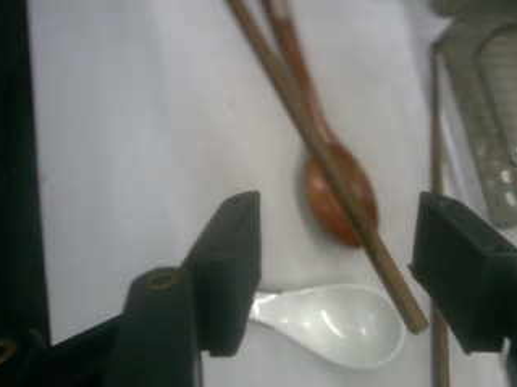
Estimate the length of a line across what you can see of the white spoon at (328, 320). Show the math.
Physical size ~ 3.6 cm
Edge pixels: (319, 353), (338, 285)
Apparent size = sqrt((338 - 319)**2 + (353 - 285)**2) = 71 px
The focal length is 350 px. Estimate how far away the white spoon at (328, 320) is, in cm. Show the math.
Depth = focal length * physical size / apparent size = 350 * 3.6 / 71 = 17.7 cm
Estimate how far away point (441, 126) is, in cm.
24.7
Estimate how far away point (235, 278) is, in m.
0.072
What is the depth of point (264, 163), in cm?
20.9
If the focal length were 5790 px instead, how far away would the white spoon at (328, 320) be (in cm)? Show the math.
Depth = focal length * physical size / apparent size = 5790 * 3.6 / 71 = 293.6 cm
